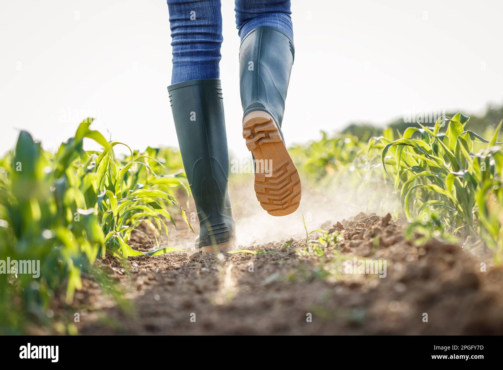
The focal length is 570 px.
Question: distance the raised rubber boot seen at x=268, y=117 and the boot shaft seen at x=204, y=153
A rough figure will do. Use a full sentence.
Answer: Going straight from the raised rubber boot seen at x=268, y=117 to the boot shaft seen at x=204, y=153 covers 182mm.

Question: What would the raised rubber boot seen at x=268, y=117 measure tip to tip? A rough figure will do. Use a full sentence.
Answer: End to end, the raised rubber boot seen at x=268, y=117 spans about 391mm.

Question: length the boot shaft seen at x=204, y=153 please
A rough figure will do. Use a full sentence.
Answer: The true length of the boot shaft seen at x=204, y=153, not its pixel size, is 349mm.

